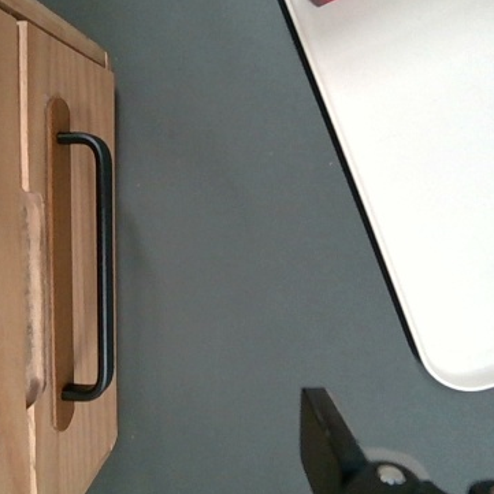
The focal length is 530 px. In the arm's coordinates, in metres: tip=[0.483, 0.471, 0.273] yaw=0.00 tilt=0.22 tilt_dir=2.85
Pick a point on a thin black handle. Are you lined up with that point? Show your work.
Thin black handle: pixel (74, 393)
Where the gripper would land: (236, 256)
Offset right in the image ≈ -0.089 m
Offset up in the image ≈ -0.068 m
Image right, in the arm's axes = (cos(yaw), sin(yaw)) = (cos(0.00), sin(0.00)) = (1.000, 0.000)
Image up, in the arm's axes = (-sin(yaw), cos(yaw)) = (0.000, 1.000)
Move = offset right × image right + offset up × image up = -0.089 × (1.000, 0.000) + (-0.068) × (0.000, 1.000) = (-0.089, -0.068) m
New position = tip + move = (0.483, 0.471) + (-0.089, -0.068) = (0.394, 0.403) m
Distance to move = √((-0.089)² + (-0.068)²) = 0.112 m
Lined up (within 0.02 m)? 0.112 ≥ 0.02, so no
